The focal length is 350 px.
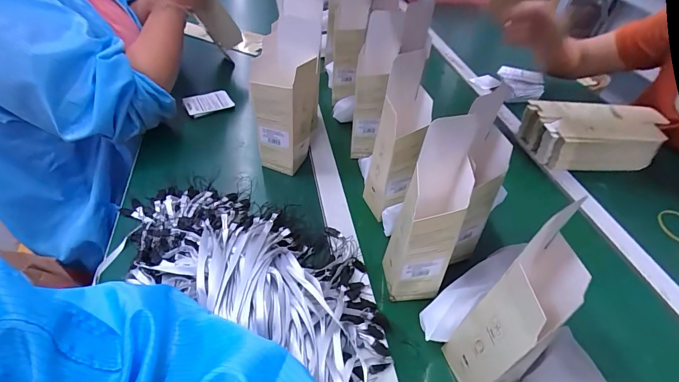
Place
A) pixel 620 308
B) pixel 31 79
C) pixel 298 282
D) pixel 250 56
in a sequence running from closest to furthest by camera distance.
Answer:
pixel 298 282
pixel 31 79
pixel 620 308
pixel 250 56

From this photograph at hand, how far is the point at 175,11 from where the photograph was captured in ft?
2.309

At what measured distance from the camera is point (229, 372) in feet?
0.839

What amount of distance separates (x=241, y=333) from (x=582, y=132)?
73.7 cm

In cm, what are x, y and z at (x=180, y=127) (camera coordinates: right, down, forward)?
(-32.0, -12.8, 69.7)

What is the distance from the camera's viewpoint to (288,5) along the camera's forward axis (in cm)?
59.0

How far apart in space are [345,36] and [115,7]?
53.0 centimetres

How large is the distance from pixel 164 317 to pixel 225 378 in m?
0.119

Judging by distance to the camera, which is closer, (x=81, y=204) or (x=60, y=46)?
(x=60, y=46)

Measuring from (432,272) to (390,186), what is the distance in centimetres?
14.2

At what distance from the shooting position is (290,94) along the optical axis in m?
0.506

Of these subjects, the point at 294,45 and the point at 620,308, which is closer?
the point at 620,308

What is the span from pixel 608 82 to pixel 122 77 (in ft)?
6.900

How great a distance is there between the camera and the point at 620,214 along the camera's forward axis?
665 millimetres

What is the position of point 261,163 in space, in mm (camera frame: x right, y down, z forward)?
(-137, -48, 607)

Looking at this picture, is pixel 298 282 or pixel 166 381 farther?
pixel 298 282

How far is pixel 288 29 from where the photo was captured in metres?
0.724

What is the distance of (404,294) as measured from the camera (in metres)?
0.439

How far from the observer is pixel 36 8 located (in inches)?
19.70

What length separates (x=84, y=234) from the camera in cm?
68.3

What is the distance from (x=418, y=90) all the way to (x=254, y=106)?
24.4 cm

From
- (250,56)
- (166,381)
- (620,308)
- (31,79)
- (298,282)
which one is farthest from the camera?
(250,56)

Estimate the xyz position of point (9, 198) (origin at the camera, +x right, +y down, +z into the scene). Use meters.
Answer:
(-0.657, 0.016, 0.683)
